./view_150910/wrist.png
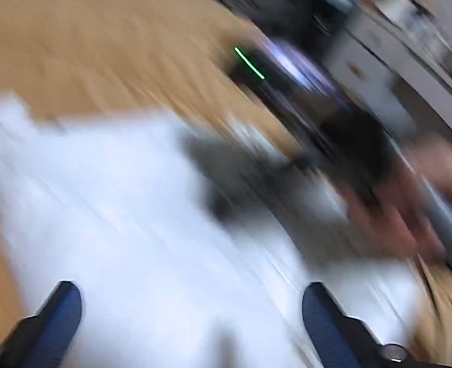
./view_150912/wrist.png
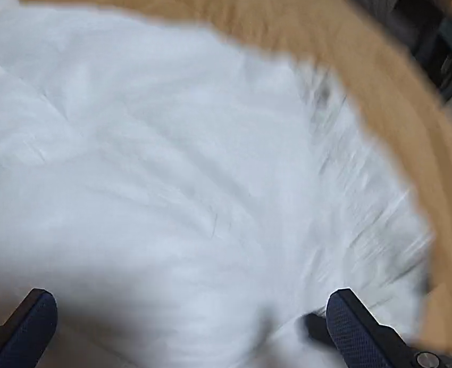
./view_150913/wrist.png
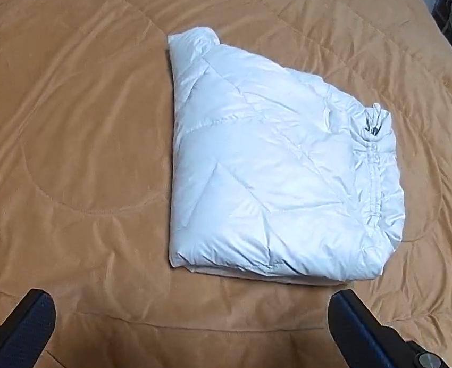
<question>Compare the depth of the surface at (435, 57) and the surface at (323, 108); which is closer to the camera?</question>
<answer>I'd say the surface at (323, 108).</answer>
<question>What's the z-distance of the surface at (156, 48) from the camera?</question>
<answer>That's 60.8 cm.</answer>
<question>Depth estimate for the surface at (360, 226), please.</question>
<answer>About 46.1 cm.</answer>
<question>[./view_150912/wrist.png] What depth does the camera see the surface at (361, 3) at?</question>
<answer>Around 149.4 cm.</answer>
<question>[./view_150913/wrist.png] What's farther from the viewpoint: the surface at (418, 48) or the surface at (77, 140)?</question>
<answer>The surface at (418, 48) is the farther one.</answer>
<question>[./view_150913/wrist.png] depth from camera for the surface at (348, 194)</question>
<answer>Depth: 48.6 cm.</answer>
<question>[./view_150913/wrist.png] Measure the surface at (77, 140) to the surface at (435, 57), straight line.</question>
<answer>Approximately 104.8 cm.</answer>
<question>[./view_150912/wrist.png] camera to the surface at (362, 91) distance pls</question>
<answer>It's about 52.7 cm away.</answer>
